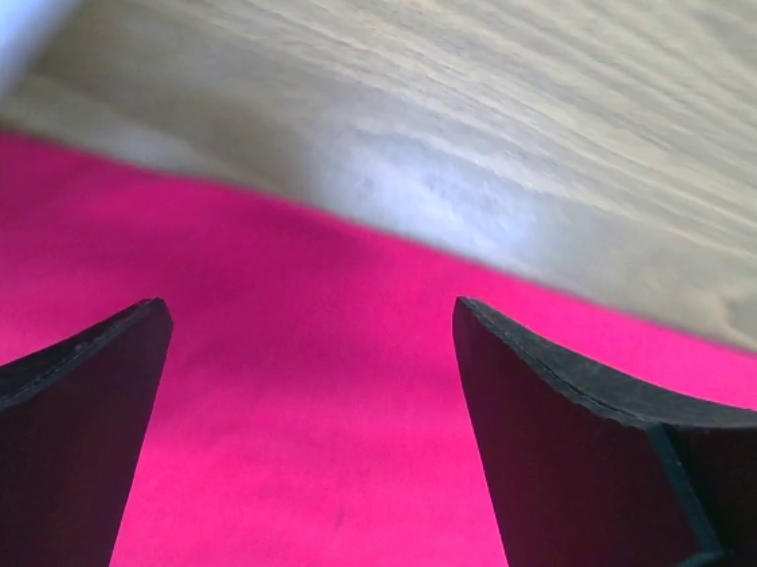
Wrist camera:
**Question:** How far is the pink cloth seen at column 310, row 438 from my fingertips?
**Answer:** 0.061 m

